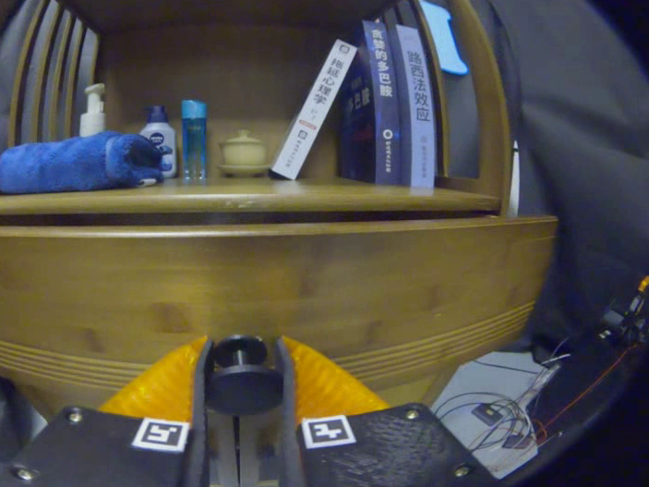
Of the small lidded cup located at column 243, row 152 and the countertop located at column 295, row 200, the one farther from the camera is the small lidded cup.
Of the rolled blue towel located at column 74, row 163 and the white pump bottle located at column 93, row 112, the one farther from the camera is the white pump bottle.
Of point column 176, row 323 and point column 428, row 362, the one farther from the camera is point column 428, row 362.
Of point column 354, row 301 and point column 411, row 136, the one farther from the camera is point column 411, row 136.
Of point column 22, row 176 and point column 141, row 251, the one farther from the camera is point column 22, row 176.
The small lidded cup located at column 243, row 152 and the white pump bottle located at column 93, row 112 sit about 26.0cm from each other.
Point column 67, row 94 is at a depth of 28.2cm.
Measured in 3D, the distance from point column 22, row 176 to the countertop located at column 295, row 200 is 26.4cm.
